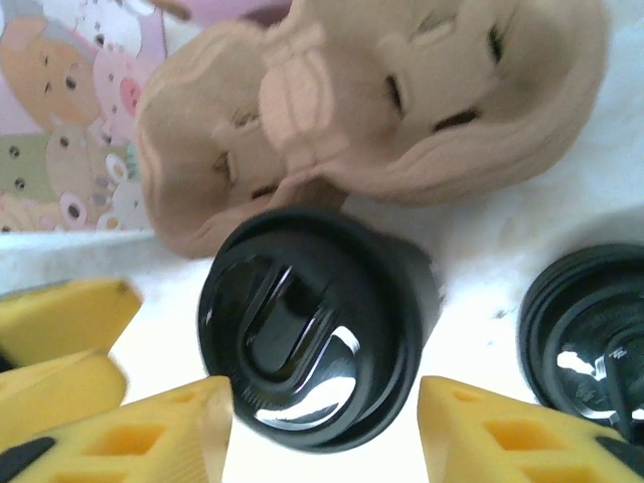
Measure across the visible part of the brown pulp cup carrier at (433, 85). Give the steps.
True size ≈ 20.9 cm
Opposite edges: (138, 154), (608, 45)
Apparent size = √((608 − 138)² + (154 − 45)²) = 482 px
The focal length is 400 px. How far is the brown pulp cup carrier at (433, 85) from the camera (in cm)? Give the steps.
Depth = focal length × true size / apparent size = 400 × 20.9 / 482 = 17.3 cm
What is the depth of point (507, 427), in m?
0.071
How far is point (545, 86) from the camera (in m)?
0.119
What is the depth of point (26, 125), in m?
0.223
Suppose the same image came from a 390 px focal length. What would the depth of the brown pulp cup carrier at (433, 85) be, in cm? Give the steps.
Depth = focal length × true size / apparent size = 390 × 20.9 / 482 = 16.9 cm
